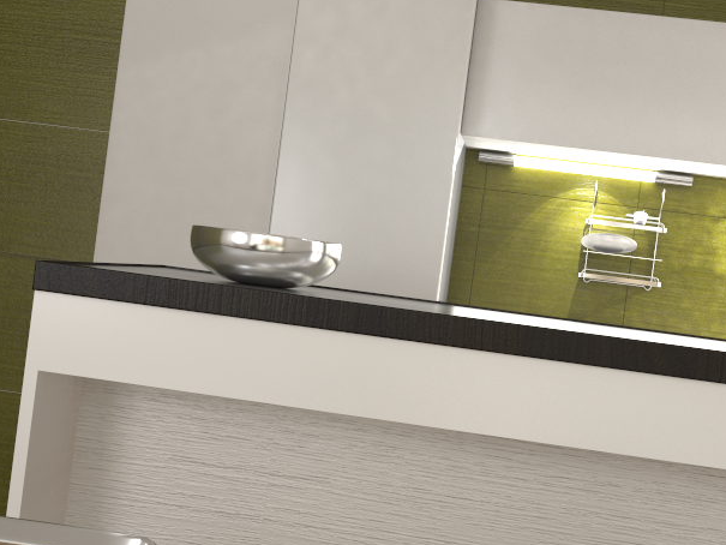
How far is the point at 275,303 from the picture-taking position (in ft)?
6.12

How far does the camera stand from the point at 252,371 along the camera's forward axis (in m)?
1.88

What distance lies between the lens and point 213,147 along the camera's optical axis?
10.8 feet

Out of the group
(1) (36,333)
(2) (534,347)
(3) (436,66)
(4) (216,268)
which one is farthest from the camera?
(3) (436,66)

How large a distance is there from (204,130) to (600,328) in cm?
156

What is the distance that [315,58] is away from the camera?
3.24m

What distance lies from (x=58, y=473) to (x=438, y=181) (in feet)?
4.98

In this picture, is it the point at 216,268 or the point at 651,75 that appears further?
the point at 651,75

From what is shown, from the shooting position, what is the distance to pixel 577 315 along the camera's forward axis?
357 cm

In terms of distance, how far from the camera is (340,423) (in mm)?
2059

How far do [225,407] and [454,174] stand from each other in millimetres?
1362

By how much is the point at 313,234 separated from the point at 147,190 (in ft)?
1.77

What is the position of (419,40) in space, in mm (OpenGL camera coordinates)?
(170, 698, -3191)

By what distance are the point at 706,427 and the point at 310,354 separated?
0.68 m

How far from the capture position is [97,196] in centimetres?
333

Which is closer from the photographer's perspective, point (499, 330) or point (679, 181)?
point (499, 330)

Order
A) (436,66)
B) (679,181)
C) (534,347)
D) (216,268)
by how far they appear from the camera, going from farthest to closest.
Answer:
(679,181) > (436,66) > (216,268) > (534,347)

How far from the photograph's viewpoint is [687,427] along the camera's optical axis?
1.76 meters

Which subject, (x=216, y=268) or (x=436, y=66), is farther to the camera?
(x=436, y=66)

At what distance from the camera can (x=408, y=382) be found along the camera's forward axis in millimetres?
1835

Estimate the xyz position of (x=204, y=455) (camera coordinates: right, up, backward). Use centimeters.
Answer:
(-31, -36, -210)

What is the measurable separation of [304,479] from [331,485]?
0.18 ft

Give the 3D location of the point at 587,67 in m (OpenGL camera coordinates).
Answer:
(0.69, 0.63, -3.25)
